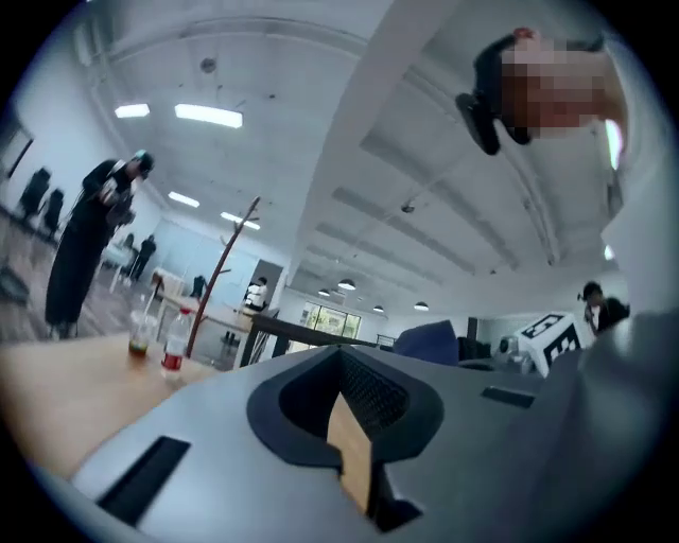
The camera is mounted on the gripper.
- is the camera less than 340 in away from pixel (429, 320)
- Yes
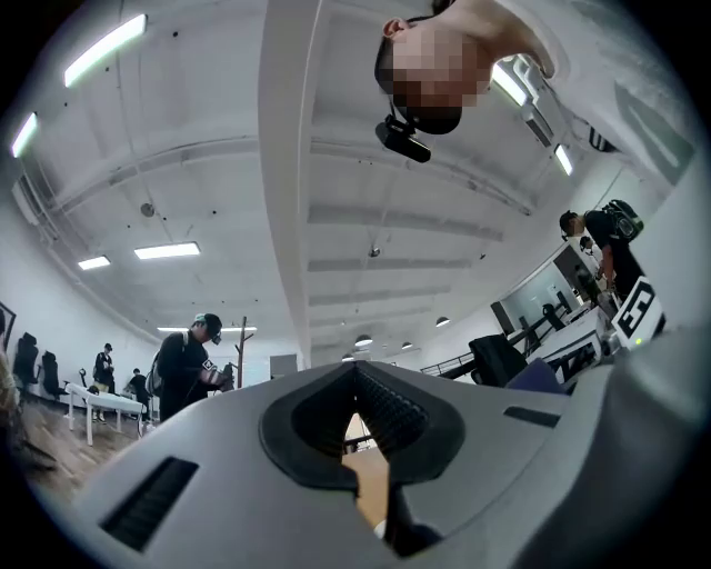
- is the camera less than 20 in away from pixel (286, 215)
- No
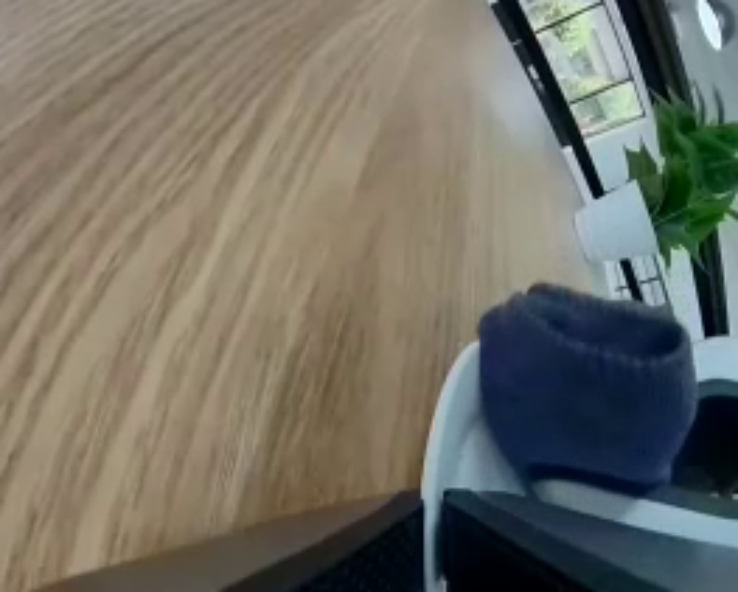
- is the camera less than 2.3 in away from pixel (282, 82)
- No
